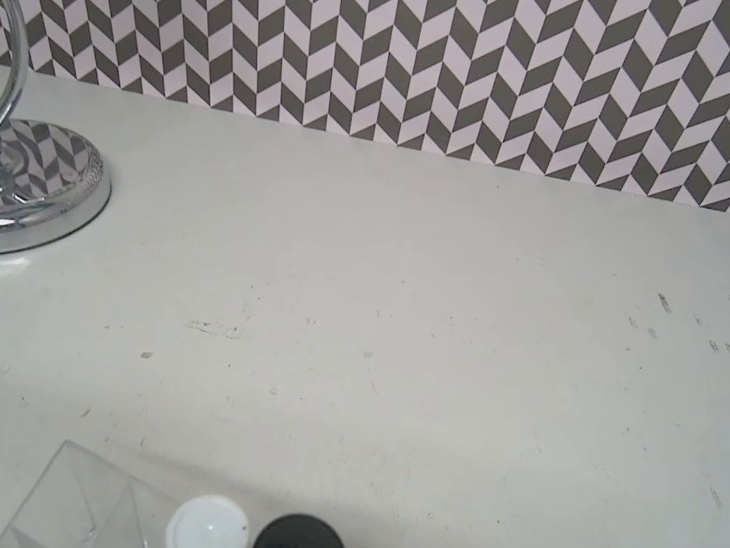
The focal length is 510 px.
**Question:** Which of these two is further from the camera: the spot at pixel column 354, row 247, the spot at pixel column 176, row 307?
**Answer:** The spot at pixel column 354, row 247 is more distant.

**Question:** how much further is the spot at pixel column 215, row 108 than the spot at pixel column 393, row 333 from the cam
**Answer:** Looks like 21.6cm.

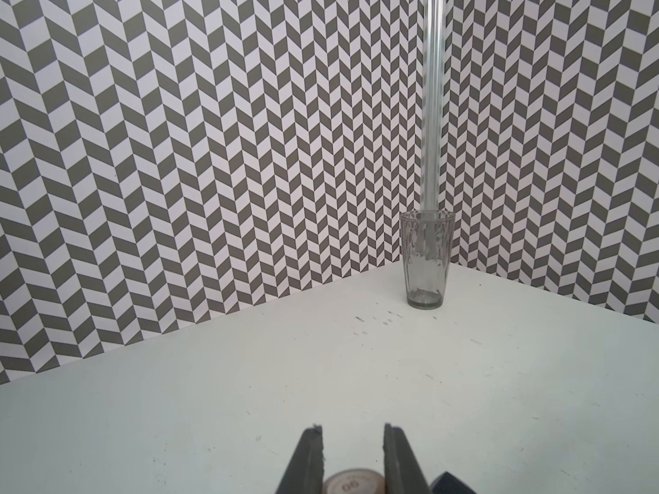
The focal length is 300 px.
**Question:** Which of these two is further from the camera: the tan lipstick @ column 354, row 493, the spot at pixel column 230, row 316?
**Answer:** The spot at pixel column 230, row 316 is more distant.

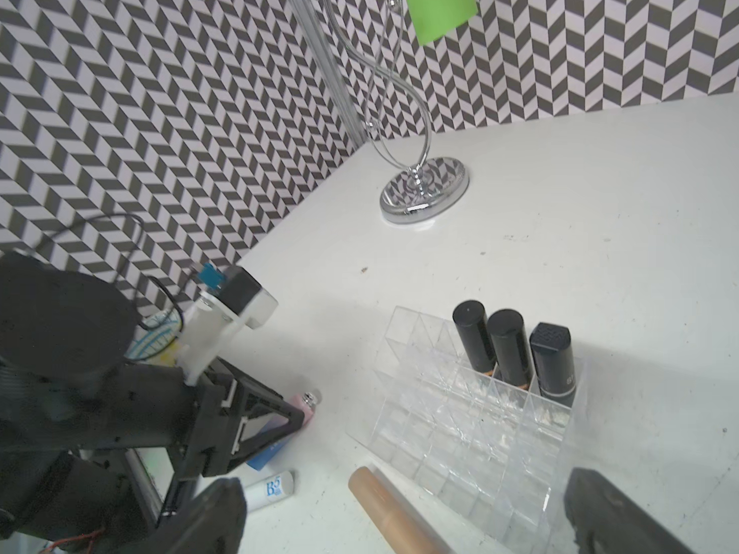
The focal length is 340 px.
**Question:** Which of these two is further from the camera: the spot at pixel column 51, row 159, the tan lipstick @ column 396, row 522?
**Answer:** The spot at pixel column 51, row 159 is more distant.

